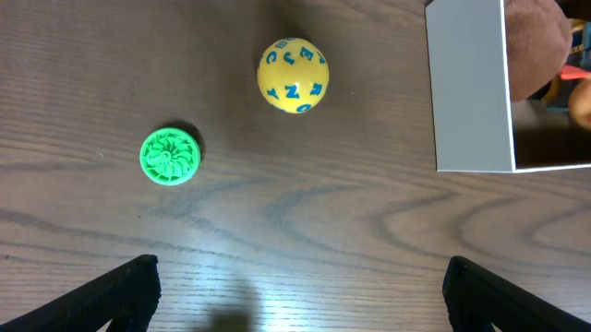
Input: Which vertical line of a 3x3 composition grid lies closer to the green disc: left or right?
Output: Left
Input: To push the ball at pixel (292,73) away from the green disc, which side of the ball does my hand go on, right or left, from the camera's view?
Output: Left
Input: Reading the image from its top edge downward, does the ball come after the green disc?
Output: No
